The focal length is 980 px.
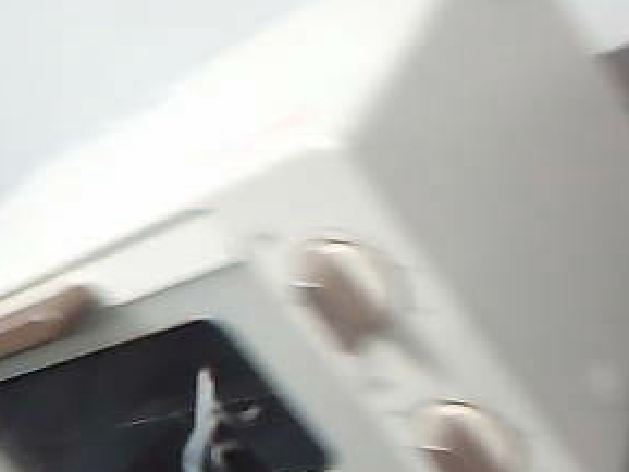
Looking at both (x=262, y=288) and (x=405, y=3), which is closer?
(x=262, y=288)

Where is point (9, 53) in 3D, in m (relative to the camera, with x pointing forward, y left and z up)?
(1.017, 0.323, 0.195)

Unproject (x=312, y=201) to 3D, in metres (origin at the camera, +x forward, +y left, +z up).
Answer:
(0.317, 0.001, 0.011)

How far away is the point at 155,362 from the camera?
0.413 m

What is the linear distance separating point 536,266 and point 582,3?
0.490 metres

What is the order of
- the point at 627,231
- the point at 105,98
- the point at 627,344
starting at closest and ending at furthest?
the point at 627,344 < the point at 627,231 < the point at 105,98

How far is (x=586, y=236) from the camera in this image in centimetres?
40.1

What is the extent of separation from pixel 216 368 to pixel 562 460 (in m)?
0.136

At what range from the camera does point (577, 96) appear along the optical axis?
431mm

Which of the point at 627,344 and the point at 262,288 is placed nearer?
the point at 262,288

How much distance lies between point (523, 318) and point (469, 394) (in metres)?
0.033

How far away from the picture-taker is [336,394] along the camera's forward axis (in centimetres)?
37.6

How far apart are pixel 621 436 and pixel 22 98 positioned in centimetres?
83.1

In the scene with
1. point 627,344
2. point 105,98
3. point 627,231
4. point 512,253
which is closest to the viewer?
point 512,253

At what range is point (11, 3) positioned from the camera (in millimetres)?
975

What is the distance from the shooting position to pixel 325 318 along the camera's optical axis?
1.058 feet

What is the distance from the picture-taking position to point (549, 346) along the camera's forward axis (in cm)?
35.9

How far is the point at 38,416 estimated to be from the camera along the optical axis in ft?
1.583

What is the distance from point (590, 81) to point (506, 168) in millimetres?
100

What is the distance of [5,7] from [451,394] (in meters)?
0.786

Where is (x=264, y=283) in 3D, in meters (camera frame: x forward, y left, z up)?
(0.350, 0.018, -0.017)

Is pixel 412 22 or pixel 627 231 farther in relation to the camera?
pixel 627 231

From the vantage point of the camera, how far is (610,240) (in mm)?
416
